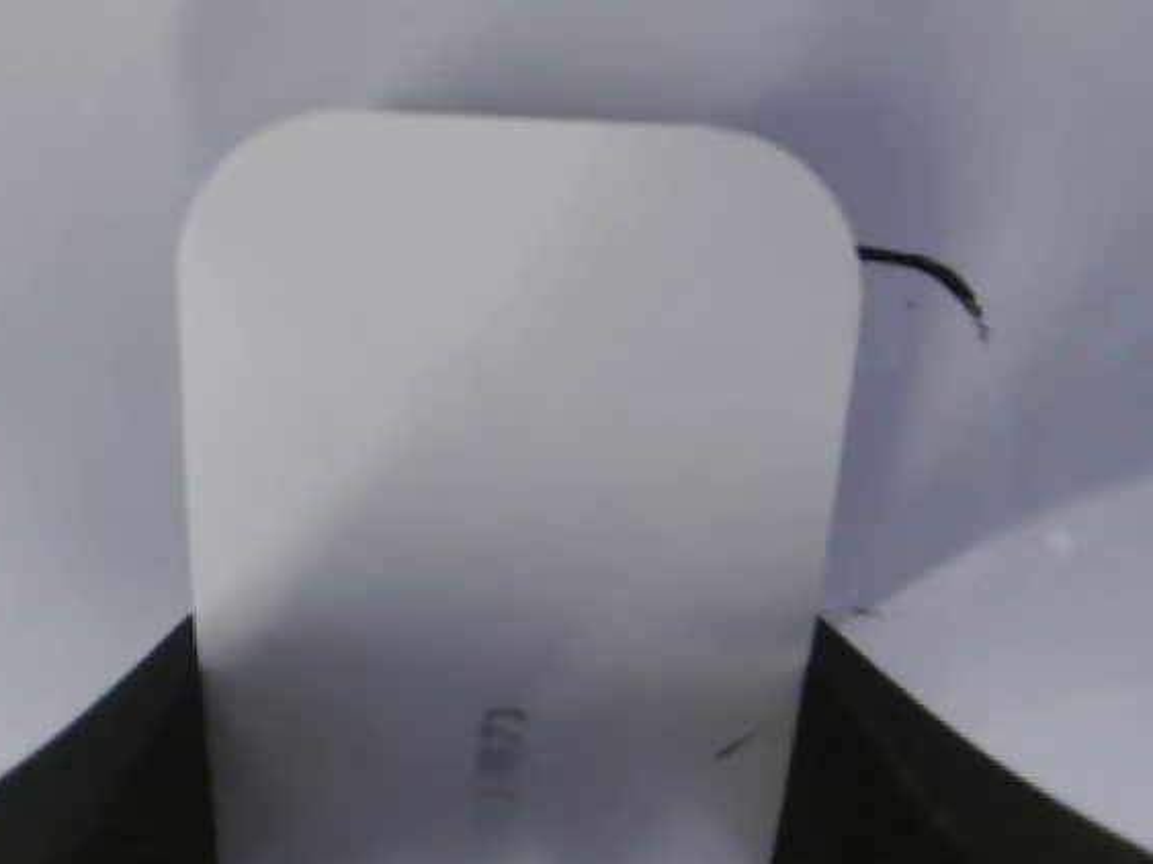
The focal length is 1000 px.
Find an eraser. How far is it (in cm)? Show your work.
Location: (510, 512)
Opposite edges: (191, 547), (826, 547)
Size in the image = 826 − 191 = 635 px
Real size ≈ 6.1 cm
Distance from the camera = focal length × real size ÷ size in the image = 1000 × 6.1 ÷ 635 = 9.6 cm
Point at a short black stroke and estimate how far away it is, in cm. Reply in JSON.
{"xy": [922, 265], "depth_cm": 11.6}
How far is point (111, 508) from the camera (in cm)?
13.8
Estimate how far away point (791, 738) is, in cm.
10.2
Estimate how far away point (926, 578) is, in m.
0.13
